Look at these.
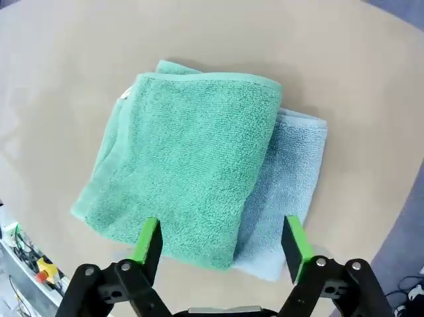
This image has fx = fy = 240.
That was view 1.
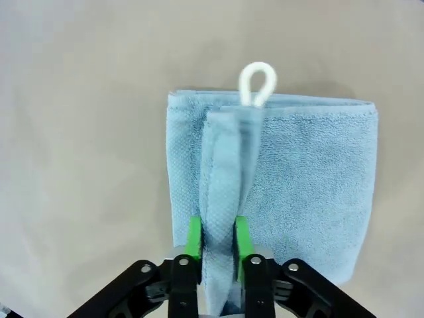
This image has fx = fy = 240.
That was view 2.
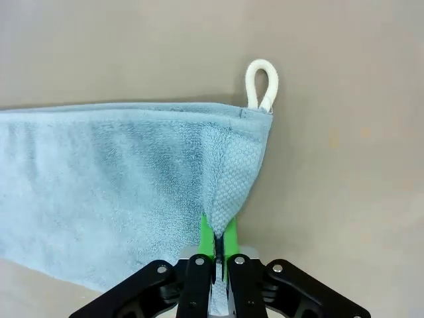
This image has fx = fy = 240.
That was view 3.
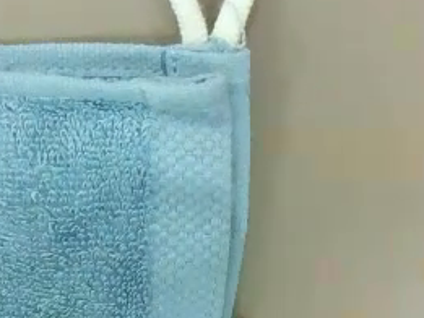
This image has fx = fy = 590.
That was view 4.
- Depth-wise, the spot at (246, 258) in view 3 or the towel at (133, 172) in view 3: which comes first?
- the spot at (246, 258) in view 3
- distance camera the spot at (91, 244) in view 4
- roughly 12.7 centimetres
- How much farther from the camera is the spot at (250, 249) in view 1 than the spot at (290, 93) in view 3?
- 9.3 centimetres
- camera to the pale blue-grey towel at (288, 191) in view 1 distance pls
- roughly 21.4 centimetres
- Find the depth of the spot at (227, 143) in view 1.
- roughly 19.7 centimetres
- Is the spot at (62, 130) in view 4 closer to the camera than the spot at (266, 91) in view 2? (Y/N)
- Y
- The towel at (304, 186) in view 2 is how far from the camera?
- roughly 16.8 centimetres
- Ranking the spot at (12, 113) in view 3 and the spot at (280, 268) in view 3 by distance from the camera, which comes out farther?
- the spot at (12, 113) in view 3
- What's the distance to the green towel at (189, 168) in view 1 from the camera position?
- roughly 22.0 centimetres
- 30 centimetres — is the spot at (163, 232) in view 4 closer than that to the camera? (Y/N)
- Y
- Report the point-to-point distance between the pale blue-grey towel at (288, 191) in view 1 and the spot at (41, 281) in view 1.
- roughly 85.7 centimetres
